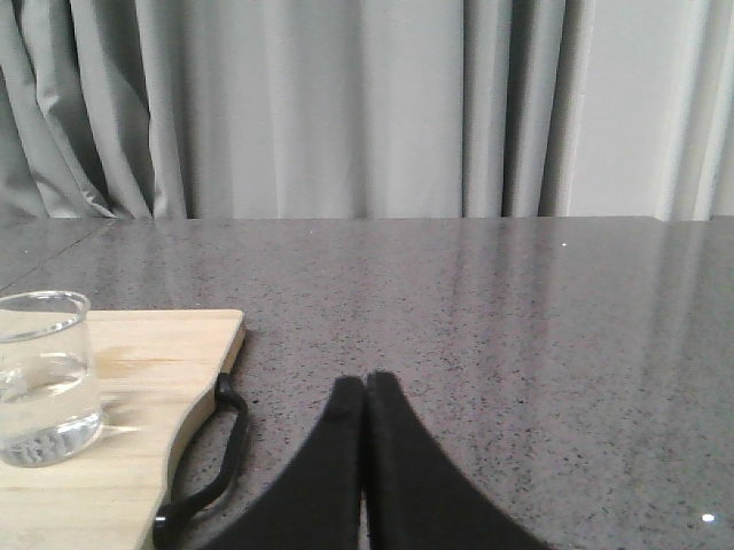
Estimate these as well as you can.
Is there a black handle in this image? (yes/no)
Yes

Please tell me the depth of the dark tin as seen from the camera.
Not in frame

